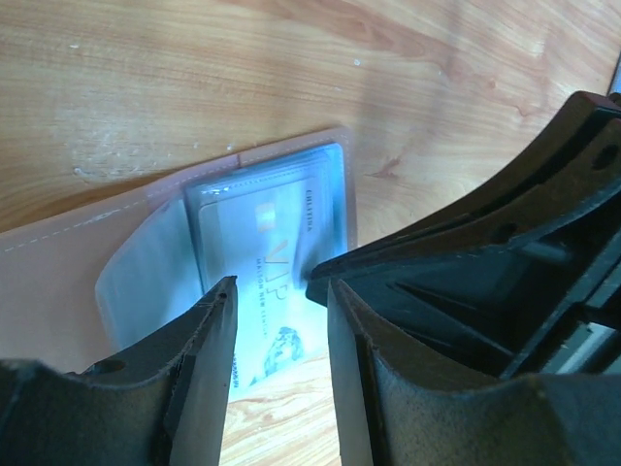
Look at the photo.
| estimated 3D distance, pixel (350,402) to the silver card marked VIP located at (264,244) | 8 cm |
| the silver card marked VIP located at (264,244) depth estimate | 17 cm |
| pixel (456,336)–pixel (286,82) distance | 12 cm |
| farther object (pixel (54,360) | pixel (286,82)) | pixel (286,82) |
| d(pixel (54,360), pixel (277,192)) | 10 cm |
